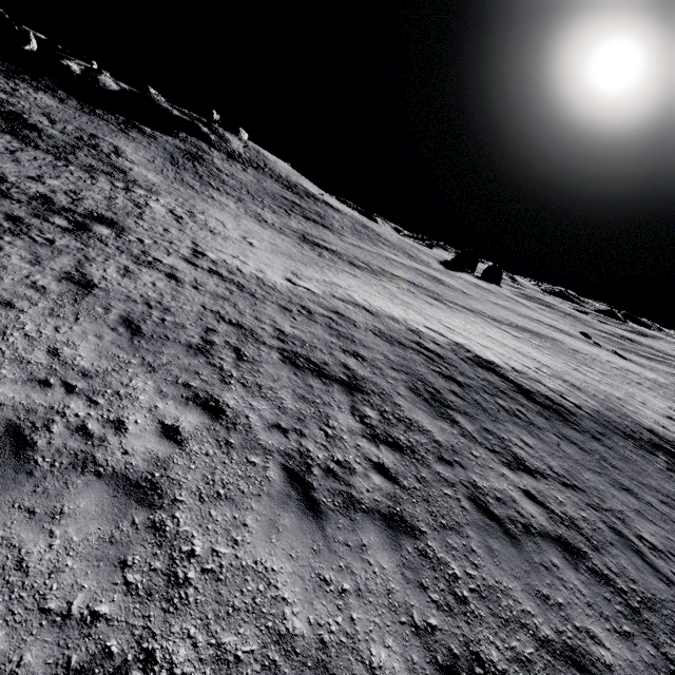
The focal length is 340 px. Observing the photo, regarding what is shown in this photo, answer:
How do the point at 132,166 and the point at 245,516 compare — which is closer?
the point at 245,516

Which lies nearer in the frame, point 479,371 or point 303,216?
point 479,371

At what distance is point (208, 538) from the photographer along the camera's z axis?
4492 mm

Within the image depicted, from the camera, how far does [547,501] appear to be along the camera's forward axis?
8.27 metres

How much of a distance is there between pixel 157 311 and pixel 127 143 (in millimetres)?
39875

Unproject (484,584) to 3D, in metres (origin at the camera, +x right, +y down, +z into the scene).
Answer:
(2.42, 4.07, 5.56)

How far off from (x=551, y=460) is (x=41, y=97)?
5853cm

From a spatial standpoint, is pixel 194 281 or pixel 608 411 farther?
pixel 608 411

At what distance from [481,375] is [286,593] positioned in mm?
12331

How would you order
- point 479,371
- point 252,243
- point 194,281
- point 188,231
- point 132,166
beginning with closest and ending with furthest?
point 194,281, point 479,371, point 188,231, point 252,243, point 132,166

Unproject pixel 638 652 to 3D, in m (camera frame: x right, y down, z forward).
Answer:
(5.04, 5.27, 5.64)

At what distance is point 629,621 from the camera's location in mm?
6109

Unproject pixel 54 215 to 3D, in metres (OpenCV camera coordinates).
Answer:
(-11.60, -4.99, 13.83)

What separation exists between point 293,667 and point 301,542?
1.39 m

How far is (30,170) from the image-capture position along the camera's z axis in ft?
62.6

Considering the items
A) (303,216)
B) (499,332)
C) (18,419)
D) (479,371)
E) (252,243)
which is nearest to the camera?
(18,419)

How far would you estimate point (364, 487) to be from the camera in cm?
634

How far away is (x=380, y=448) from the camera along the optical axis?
759cm

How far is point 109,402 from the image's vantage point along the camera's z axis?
586 cm

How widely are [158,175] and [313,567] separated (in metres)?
38.3

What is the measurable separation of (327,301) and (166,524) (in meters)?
13.0

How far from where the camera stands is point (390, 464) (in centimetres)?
724

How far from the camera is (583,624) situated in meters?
5.67
